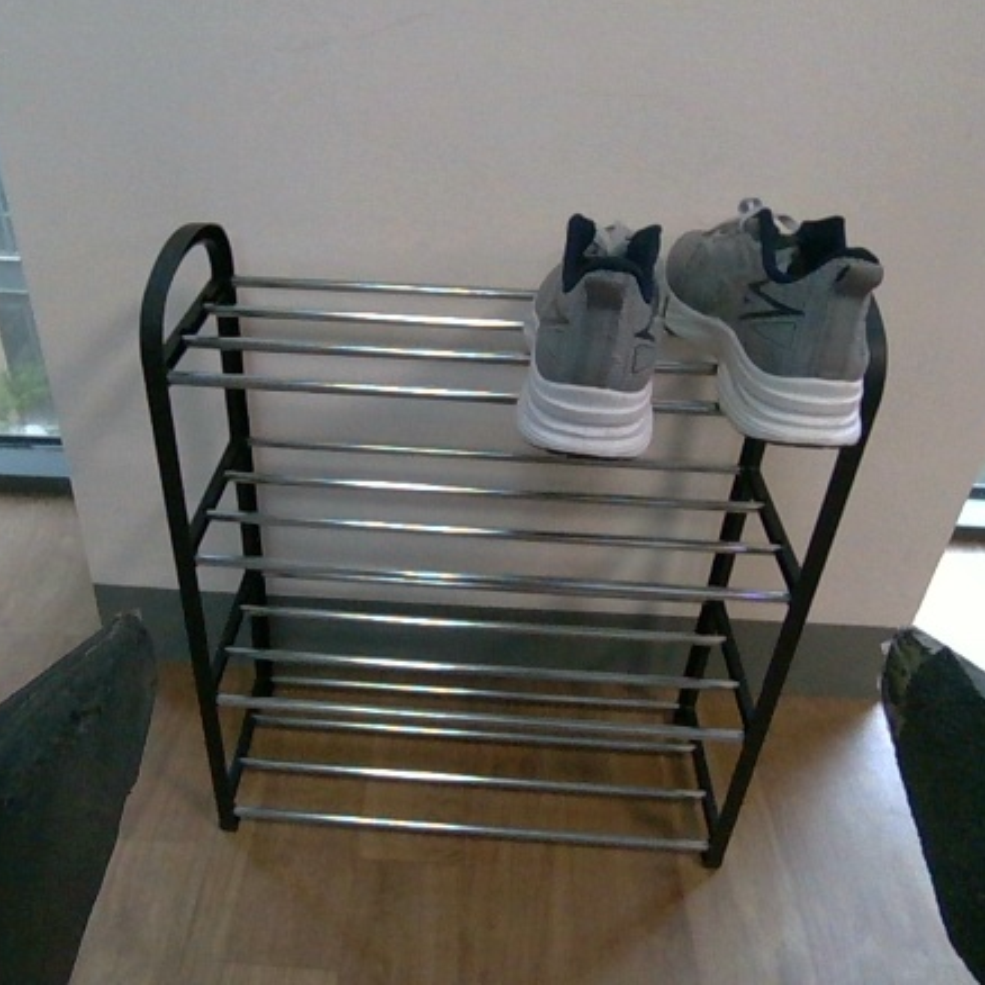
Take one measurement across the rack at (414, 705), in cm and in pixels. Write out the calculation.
Actual span ≈ 47.5 cm
Edge pixels: (166, 520), (811, 598)
Span in pixels = √((811 - 166)² + (598 - 520)²) = 650 px
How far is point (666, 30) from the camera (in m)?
0.617
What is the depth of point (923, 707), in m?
0.091
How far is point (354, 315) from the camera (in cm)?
70.6
